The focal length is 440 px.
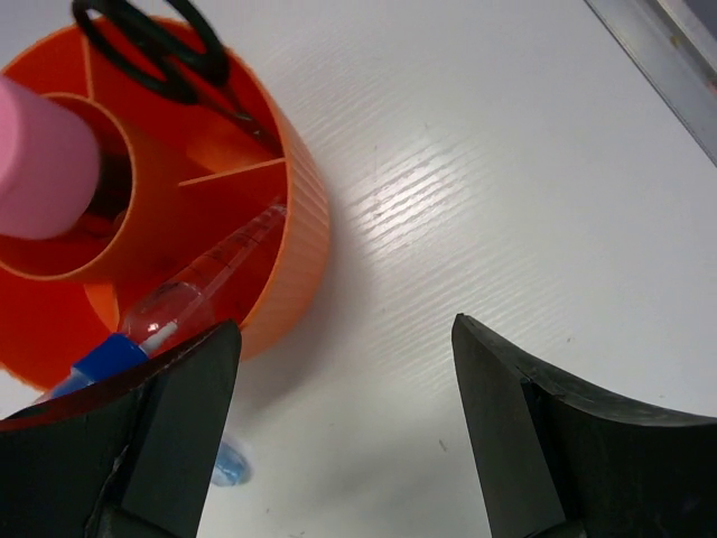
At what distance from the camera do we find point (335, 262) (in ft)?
0.80

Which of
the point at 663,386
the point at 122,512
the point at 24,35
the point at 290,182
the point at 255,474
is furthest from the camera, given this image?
the point at 24,35

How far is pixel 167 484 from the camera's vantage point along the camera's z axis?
0.10 metres

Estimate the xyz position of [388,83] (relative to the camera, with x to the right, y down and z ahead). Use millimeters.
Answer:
(16, -107, 250)

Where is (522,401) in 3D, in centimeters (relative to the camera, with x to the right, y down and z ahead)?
(3.2, 2.6, 8.7)

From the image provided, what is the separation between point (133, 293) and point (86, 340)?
5.8 cm

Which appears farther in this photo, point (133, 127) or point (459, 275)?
point (459, 275)

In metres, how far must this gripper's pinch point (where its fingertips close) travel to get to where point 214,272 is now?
0.05

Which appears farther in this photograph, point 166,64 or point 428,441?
point 428,441

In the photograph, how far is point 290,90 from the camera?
257 millimetres

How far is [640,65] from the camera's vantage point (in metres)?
0.23

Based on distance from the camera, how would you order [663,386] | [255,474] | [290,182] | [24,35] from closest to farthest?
[290,182]
[663,386]
[255,474]
[24,35]

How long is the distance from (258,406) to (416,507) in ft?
0.33

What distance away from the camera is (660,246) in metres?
0.22

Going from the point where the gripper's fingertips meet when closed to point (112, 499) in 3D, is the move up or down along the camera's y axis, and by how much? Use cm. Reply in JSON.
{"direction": "down", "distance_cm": 2.0}

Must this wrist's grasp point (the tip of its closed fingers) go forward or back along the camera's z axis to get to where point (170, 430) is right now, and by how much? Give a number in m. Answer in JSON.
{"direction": "back", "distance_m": 0.052}

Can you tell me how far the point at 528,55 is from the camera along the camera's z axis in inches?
9.47

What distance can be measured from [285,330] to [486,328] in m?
0.10

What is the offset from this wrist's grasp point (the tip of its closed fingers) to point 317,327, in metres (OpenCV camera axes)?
(-0.018, 0.011, 0.094)

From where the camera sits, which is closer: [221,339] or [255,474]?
[221,339]

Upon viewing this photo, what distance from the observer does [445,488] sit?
0.745 ft

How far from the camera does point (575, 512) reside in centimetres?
6.8

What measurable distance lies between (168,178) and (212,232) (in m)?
0.03

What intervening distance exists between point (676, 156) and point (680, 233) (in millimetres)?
40

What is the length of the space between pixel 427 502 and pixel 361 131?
20.3cm

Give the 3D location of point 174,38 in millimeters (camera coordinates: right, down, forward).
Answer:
(-61, -76, 143)

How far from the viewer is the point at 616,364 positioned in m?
0.22
